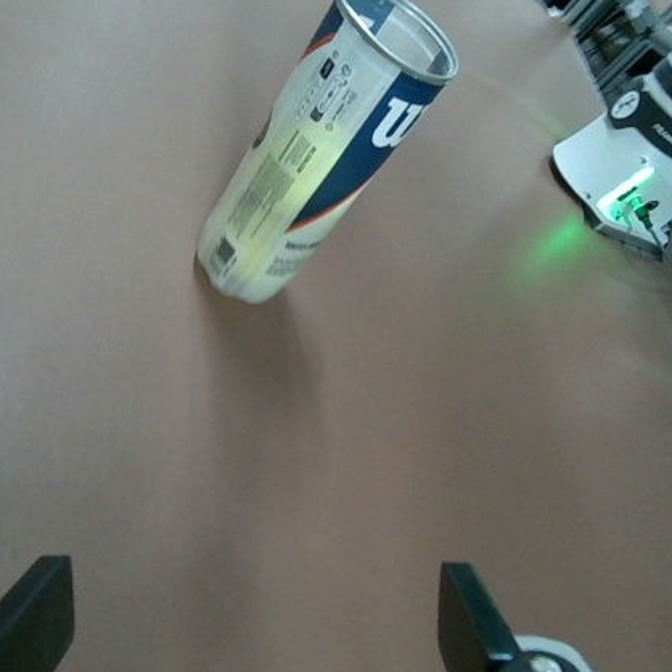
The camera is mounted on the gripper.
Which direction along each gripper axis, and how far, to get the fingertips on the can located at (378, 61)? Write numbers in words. Fifty-one millimetres right, one hundred ninety-six millimetres up, one hundred sixty millimetres forward.
